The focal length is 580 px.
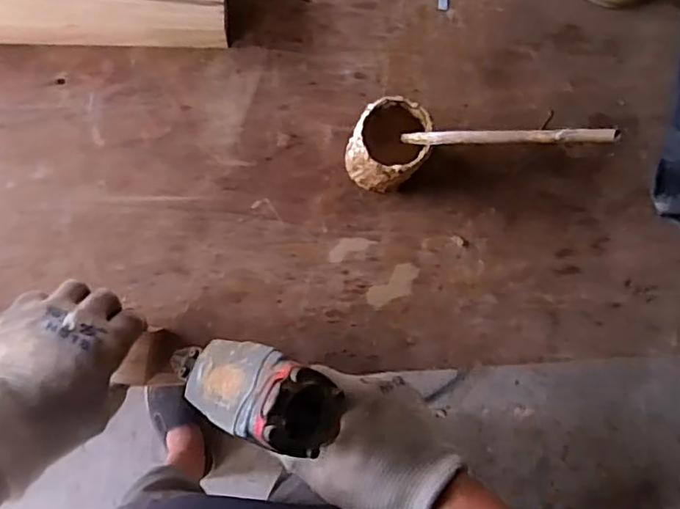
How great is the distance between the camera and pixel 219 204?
1.810ft

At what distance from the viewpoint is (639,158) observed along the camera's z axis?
1.929 ft

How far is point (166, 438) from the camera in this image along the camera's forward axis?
1.188 m

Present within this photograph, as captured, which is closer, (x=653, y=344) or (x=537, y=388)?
(x=653, y=344)

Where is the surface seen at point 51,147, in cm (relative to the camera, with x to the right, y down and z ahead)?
(-26.5, -9.9, 53.4)

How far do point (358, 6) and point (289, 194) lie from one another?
7.69 inches

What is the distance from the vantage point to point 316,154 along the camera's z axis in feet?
1.839

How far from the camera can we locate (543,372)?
133.6 centimetres

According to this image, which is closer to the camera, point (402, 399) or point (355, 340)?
point (402, 399)

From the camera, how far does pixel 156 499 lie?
0.715 meters

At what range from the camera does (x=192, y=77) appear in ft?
1.811

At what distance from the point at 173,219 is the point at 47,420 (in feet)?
0.699

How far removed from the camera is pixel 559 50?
57.9cm

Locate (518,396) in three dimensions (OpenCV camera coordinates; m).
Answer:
(0.410, 0.327, 1.339)

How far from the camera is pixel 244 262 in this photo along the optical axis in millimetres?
546

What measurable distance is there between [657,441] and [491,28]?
122.0 cm

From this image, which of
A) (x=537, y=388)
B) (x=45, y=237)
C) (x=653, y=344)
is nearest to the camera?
(x=45, y=237)

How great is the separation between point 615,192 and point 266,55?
1.227 ft

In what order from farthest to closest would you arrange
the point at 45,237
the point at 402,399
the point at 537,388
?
the point at 537,388
the point at 45,237
the point at 402,399

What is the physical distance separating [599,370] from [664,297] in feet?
2.659

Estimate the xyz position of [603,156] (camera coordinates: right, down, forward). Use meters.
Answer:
(0.262, -0.098, 0.578)

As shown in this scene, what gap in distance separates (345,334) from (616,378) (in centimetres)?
103.5

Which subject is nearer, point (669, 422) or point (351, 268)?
point (351, 268)
